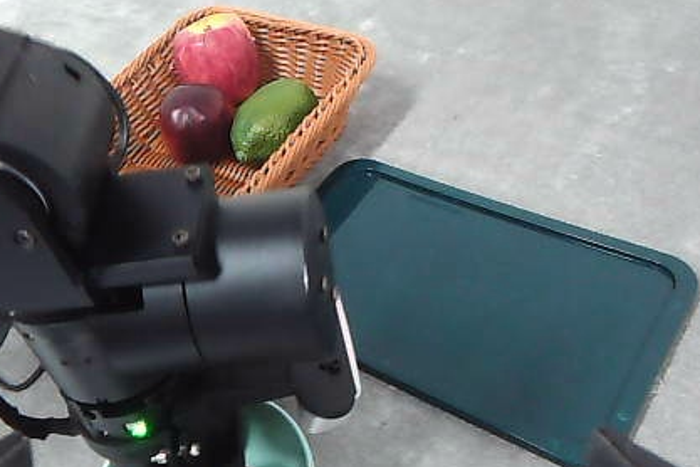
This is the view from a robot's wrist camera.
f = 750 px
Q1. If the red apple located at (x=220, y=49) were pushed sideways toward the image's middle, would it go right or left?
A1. right

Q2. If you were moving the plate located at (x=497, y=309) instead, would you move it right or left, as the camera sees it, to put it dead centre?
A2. left

